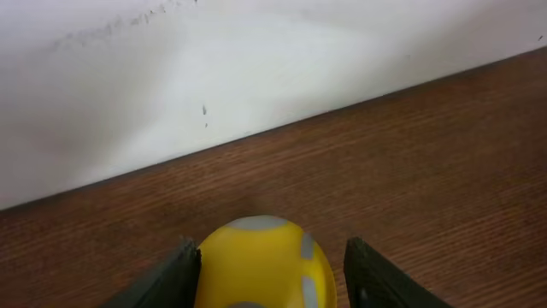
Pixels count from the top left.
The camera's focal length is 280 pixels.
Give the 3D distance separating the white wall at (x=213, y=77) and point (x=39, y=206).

13.5 cm

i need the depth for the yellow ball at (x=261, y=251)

7.7 cm

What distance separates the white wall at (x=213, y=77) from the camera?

13.1 cm

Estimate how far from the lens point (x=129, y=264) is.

14.7 cm

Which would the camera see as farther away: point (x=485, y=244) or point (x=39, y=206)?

point (x=39, y=206)

